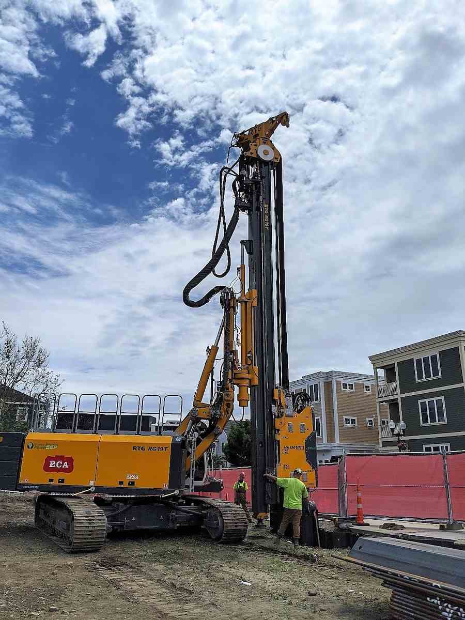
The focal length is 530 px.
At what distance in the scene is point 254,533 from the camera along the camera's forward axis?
13.2 meters

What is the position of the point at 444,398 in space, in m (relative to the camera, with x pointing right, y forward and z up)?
(12.28, 30.88, -5.13)

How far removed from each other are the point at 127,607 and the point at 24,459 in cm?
578

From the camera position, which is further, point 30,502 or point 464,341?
point 464,341

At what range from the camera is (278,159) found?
47.2ft

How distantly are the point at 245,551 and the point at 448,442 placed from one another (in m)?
23.3

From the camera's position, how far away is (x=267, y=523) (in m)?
16.8

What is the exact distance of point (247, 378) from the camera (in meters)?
12.2

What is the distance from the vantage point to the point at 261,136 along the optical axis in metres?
14.4

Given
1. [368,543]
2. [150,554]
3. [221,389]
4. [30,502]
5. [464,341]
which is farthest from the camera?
[464,341]

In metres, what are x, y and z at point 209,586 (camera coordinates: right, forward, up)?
(-0.33, 7.63, -3.96)

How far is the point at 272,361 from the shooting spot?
13.0m

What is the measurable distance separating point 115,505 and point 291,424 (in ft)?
14.3

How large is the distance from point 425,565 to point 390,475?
8.72m

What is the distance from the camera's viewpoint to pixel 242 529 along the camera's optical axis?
11008 mm

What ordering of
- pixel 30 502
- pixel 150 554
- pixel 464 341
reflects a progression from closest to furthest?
pixel 150 554 → pixel 30 502 → pixel 464 341

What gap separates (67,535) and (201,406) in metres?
3.92

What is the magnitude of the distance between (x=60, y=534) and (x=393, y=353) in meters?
27.5

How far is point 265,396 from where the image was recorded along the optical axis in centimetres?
1266

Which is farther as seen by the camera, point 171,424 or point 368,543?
point 171,424

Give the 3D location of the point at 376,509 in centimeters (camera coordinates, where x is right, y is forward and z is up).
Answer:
(380, 1404, -524)

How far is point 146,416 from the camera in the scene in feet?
40.8

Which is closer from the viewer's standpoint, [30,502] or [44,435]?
[44,435]
